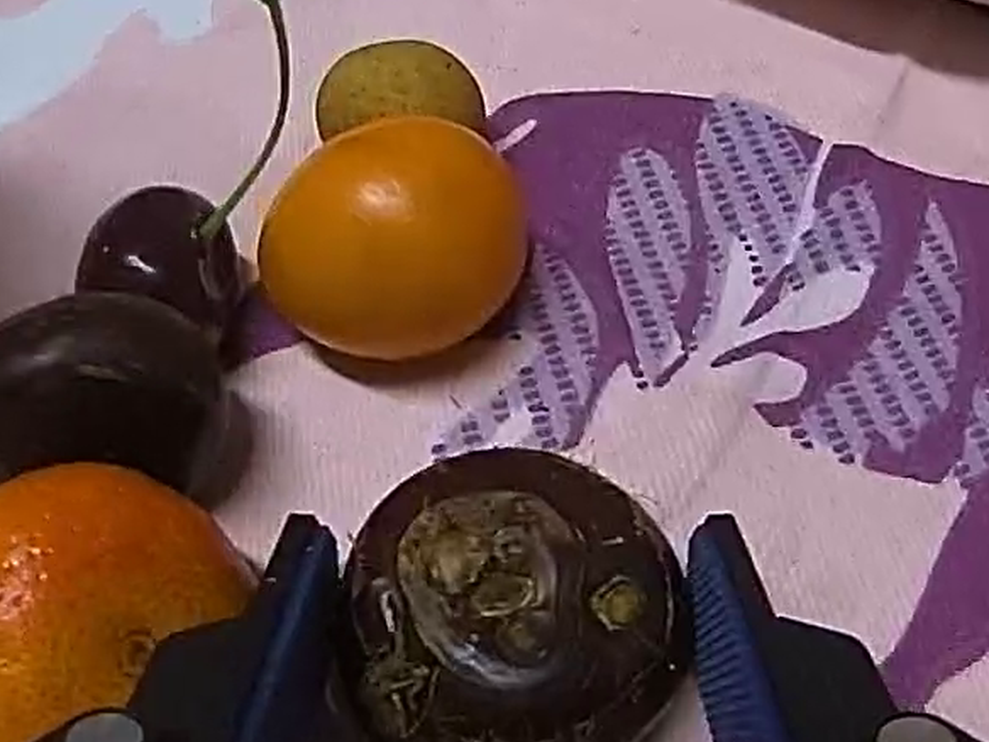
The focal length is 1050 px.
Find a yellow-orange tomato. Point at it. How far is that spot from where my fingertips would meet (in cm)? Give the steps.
Where the fingertips would meet: pixel (523, 569), depth ≈ 12.9 cm
Yellow-orange tomato: pixel (390, 248), depth ≈ 13.6 cm
Forward = object depth − fingertip depth = 13.6 − 12.9 = 0.7 cm
Right of the fingertips ≈ -1.7 cm
Down from the fingertips ≈ -4.1 cm
Total distance = √(forward² + right² + down²) = √(0.7² + (-1.7)² + (-4.1)²) = 4.5 cm
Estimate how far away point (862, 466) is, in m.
0.139
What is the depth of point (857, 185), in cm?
16.6
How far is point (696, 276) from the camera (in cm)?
16.2
